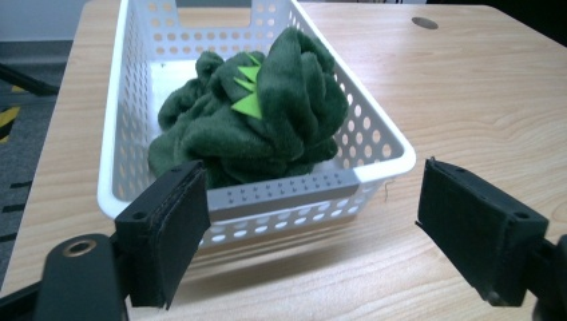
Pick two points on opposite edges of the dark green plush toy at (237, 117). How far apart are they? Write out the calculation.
Actual span ~ 14.8 cm
Edges: (152, 142), (340, 88)
Apparent span = sqrt((340 - 152)**2 + (142 - 88)**2) = 196 px
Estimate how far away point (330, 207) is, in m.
0.201
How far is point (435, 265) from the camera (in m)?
0.212
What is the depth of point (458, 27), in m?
0.531
